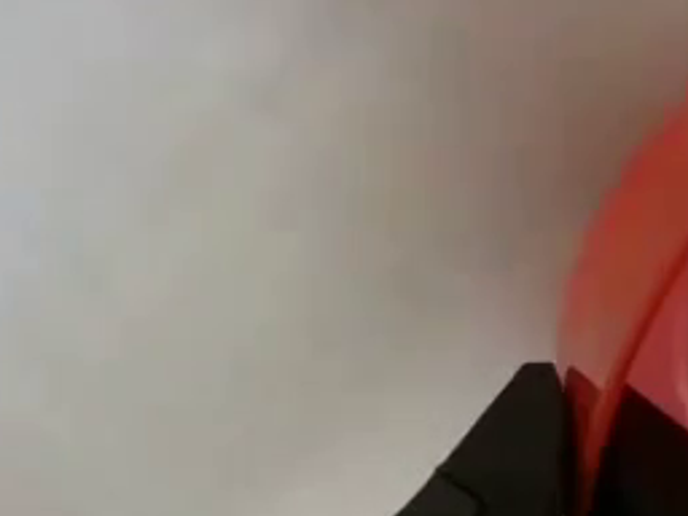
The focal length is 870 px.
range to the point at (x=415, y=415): 155 mm.
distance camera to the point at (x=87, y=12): 138 mm.
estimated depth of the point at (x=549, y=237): 144 mm.
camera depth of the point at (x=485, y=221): 144 mm.
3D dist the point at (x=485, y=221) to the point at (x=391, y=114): 24 mm.
